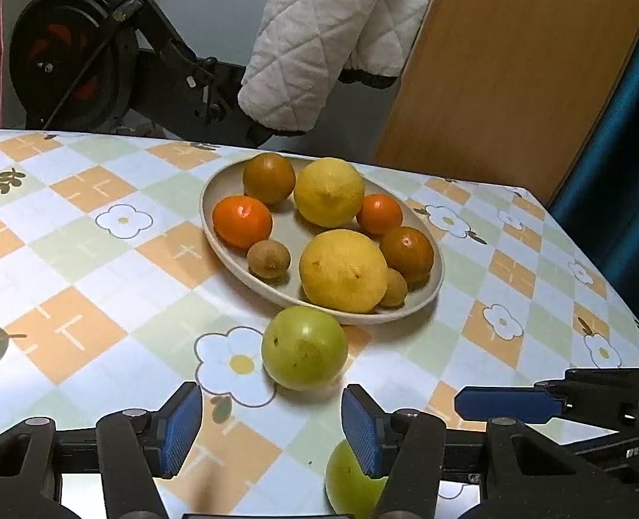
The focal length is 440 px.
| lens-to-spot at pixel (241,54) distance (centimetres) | 120.7 |
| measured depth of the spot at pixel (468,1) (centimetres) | 53.2 |
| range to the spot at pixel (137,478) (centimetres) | 6.6 |
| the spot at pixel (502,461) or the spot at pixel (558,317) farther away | spot at pixel (558,317) |
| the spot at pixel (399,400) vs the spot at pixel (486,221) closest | spot at pixel (399,400) |
